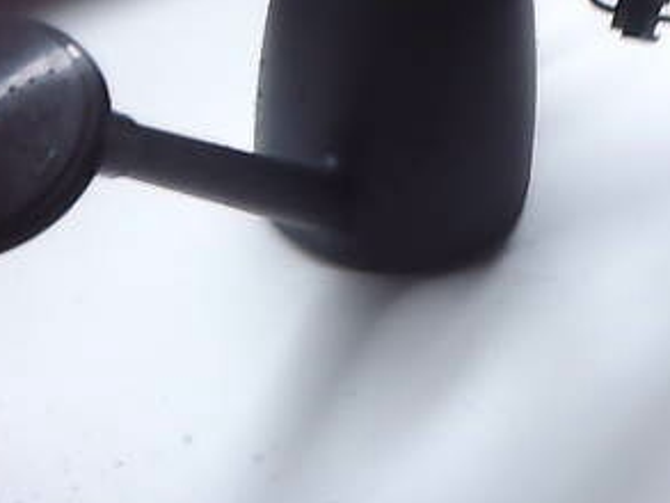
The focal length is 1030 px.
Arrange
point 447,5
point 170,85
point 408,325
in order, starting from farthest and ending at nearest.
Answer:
point 170,85 > point 408,325 > point 447,5

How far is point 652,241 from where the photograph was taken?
487 millimetres

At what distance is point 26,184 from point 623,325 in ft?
0.882

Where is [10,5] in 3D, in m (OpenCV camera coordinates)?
(-0.183, -0.140, 0.614)

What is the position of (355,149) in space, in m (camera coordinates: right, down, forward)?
(0.008, -0.043, 0.435)

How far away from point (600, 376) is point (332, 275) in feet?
0.417

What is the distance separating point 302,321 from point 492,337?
83 millimetres

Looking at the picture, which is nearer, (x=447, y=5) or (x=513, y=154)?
(x=447, y=5)

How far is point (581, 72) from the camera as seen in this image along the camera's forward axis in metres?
0.576

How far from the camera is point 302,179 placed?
0.423 meters

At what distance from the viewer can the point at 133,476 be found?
40.7cm

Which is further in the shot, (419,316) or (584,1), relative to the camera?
(584,1)

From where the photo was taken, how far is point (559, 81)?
571 mm

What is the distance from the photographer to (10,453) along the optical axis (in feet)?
1.362

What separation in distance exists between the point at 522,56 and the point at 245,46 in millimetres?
204

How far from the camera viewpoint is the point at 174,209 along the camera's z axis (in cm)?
50.3

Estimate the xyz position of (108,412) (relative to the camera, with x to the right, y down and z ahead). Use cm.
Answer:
(-8.7, 6.3, 42.7)

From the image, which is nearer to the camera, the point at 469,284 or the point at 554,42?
the point at 469,284

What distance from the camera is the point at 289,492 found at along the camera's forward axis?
0.401 metres

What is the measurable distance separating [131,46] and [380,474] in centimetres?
30.1

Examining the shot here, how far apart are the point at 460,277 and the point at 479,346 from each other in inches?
1.56

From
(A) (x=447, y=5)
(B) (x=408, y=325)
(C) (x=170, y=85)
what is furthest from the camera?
(C) (x=170, y=85)

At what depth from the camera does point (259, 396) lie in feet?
1.412
